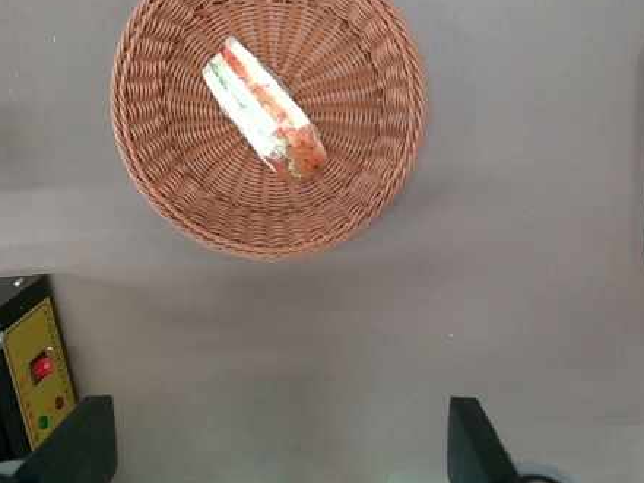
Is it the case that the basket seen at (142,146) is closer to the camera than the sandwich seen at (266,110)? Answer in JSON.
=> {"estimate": false}
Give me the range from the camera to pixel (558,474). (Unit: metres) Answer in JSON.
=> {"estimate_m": 0.70}
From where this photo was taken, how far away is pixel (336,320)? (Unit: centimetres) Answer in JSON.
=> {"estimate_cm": 65}
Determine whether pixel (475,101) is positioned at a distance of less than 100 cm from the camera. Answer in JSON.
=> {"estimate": true}
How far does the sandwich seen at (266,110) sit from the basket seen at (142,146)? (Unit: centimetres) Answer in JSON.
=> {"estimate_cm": 15}
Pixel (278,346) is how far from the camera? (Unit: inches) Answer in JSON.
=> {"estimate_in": 26}
